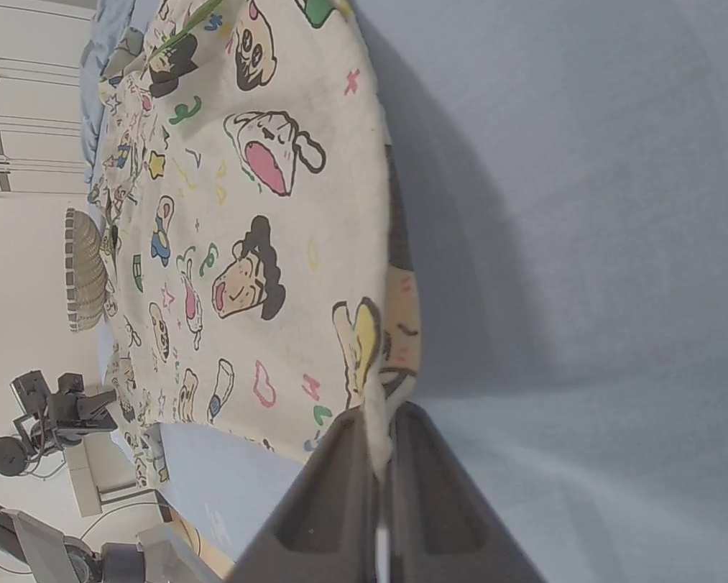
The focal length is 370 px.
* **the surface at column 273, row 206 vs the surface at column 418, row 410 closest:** surface at column 418, row 410
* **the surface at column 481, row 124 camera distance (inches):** 3
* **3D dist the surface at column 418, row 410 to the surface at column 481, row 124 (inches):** 3
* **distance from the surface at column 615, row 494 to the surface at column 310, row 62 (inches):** 6
